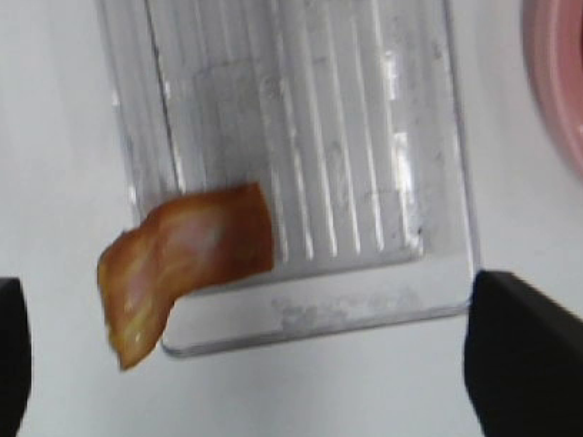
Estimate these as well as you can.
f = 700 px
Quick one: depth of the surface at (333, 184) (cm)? About 32.7 cm.
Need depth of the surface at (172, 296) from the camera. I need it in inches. About 11.9 in from the camera.
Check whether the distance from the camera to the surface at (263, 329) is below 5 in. no
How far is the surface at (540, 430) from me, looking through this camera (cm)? Maybe 10.3 cm.
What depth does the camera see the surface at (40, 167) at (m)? About 0.305 m.
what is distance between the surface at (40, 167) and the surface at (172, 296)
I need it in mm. Around 81 mm, point to point.
